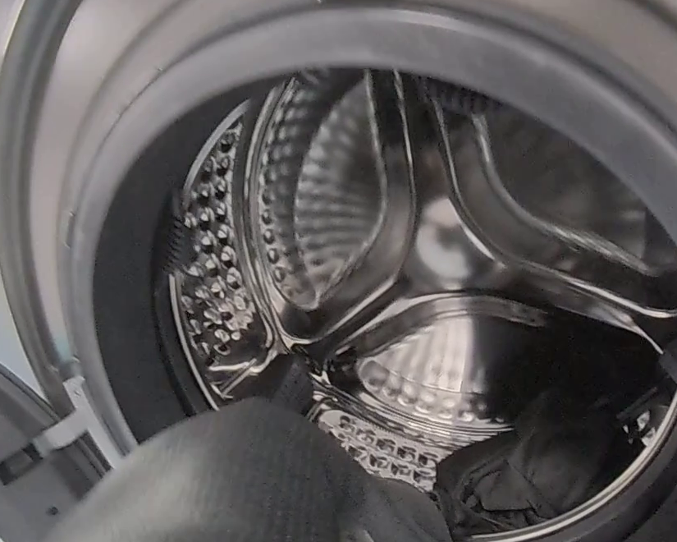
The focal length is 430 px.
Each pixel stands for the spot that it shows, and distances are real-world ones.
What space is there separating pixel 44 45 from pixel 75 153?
0.052 meters

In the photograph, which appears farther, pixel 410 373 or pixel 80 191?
pixel 410 373

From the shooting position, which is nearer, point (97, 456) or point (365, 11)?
point (365, 11)

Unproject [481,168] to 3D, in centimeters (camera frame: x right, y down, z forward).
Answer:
(12.8, -9.2, 37.0)

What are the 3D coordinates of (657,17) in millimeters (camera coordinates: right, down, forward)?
(76, -61, 80)

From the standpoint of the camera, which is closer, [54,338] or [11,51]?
[11,51]

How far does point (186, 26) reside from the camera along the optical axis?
5.05 inches

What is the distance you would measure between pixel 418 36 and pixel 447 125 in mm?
292

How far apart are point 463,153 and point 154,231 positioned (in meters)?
0.272

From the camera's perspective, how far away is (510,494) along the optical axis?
274mm

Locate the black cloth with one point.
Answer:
(208, 521)

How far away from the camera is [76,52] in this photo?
5.87 inches

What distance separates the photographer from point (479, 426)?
1.574 ft

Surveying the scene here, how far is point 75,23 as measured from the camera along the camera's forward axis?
143 millimetres

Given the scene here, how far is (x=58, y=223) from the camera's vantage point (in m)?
0.195

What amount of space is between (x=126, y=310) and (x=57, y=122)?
11.0cm

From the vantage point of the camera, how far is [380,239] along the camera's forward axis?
43.2 cm

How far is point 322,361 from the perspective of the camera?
1.760ft
